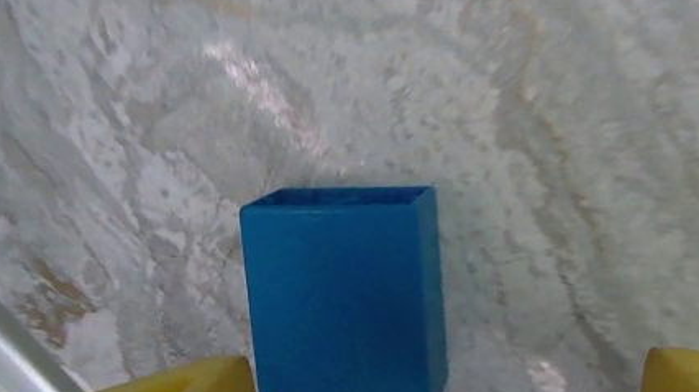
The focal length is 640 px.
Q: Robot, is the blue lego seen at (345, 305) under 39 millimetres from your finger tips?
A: Yes.
